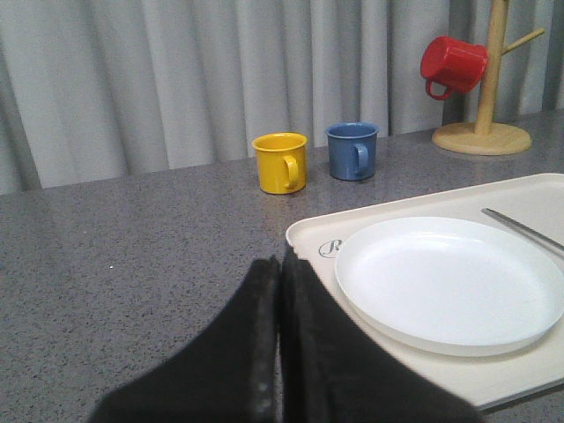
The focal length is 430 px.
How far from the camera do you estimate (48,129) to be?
0.67m

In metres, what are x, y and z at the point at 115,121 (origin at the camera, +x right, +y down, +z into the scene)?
(-0.268, -0.114, 0.698)

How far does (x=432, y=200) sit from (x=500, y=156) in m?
0.22

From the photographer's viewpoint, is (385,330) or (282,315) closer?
(282,315)

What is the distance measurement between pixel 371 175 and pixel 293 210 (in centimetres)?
15.3

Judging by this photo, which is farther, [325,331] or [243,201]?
[243,201]

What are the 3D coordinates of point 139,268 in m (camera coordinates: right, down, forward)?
(-0.151, 0.081, 0.458)

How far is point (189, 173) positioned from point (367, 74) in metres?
0.36

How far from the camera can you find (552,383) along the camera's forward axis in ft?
0.93

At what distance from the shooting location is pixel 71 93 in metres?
0.66

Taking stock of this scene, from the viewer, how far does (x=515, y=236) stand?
456 mm

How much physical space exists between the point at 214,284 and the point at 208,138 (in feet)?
1.23

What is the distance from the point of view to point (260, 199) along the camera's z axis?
23.68 inches

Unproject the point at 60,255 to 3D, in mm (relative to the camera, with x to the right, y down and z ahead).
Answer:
(-255, 72, 499)

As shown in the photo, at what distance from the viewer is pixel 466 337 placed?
0.33 meters

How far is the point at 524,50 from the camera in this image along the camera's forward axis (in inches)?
32.11

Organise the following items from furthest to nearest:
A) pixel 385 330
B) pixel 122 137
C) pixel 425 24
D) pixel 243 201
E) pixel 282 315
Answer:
pixel 425 24, pixel 122 137, pixel 243 201, pixel 385 330, pixel 282 315

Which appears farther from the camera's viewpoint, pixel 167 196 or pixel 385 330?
pixel 167 196

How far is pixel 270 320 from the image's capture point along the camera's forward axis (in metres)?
0.09

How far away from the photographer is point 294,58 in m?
0.74

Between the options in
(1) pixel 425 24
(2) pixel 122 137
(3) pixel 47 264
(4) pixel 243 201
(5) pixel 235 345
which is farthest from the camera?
(1) pixel 425 24

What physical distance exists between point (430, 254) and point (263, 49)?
1.456 ft
